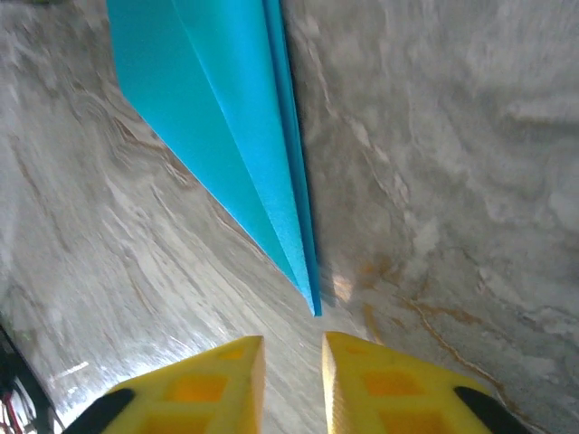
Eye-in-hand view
farther from lens, the point at 268,186 or the point at 518,28:
The point at 268,186.
farther from lens, the point at 271,272 or the point at 59,268:
The point at 59,268.
farther from lens, the point at 174,393 or the point at 96,295:
The point at 96,295.
the point at 144,149 depth value:
15.9 cm.
3D dist the point at 271,272 to the point at 268,186:
3.0 cm.
estimated 3D distance, the point at 96,295 to the point at 518,28:
23.6 cm.
